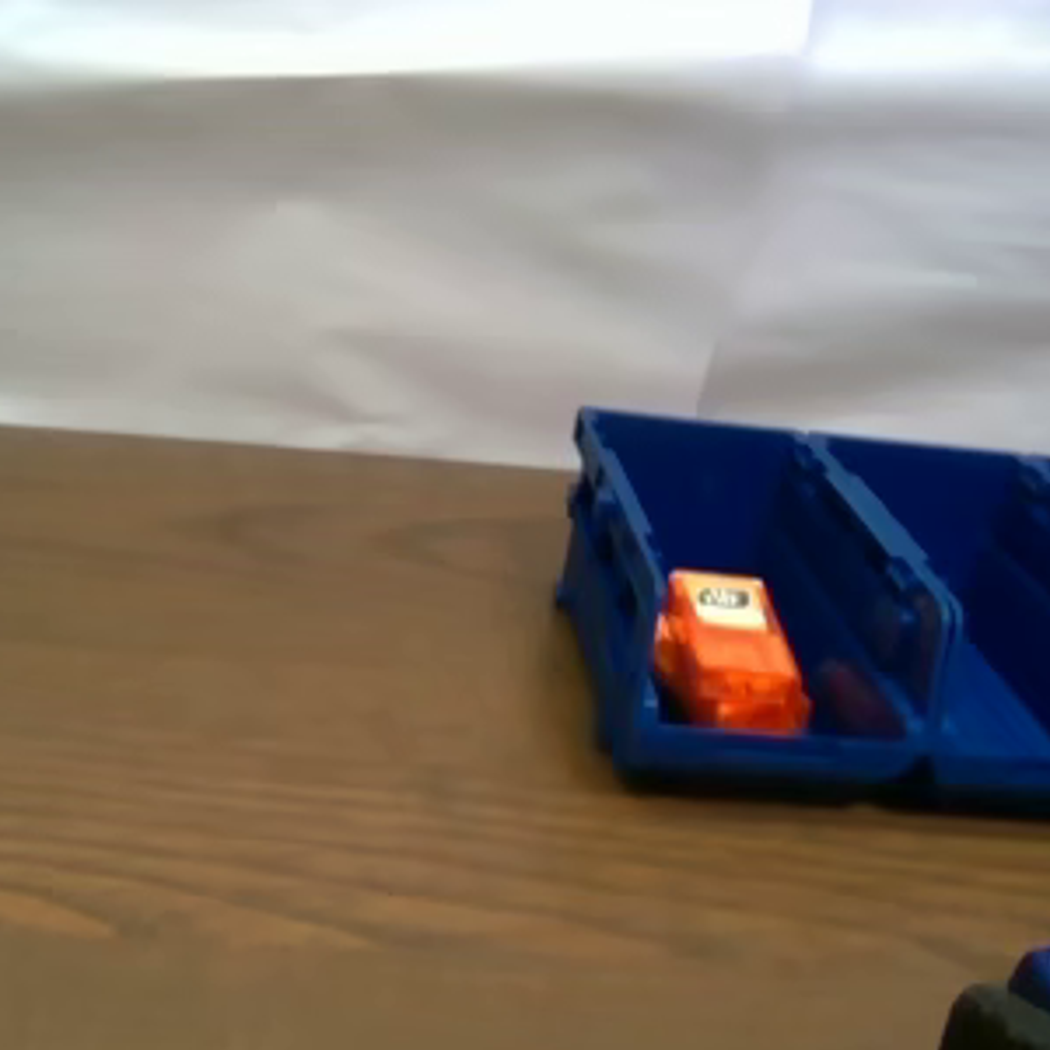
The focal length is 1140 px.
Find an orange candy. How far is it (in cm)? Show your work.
Pixel: (726, 666)
Endpoints: (655, 643), (794, 659)
Size in pixels = sqrt((794 - 655)^2 + (659 - 643)^2) = 140 px
Physical size ≈ 4.7 cm
Distance from the camera = focal length * physical size / size in pixels = 1140 * 4.7 / 140 = 38.3 cm
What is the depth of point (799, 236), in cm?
55.5
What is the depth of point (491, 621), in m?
0.489
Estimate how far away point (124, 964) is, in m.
0.314
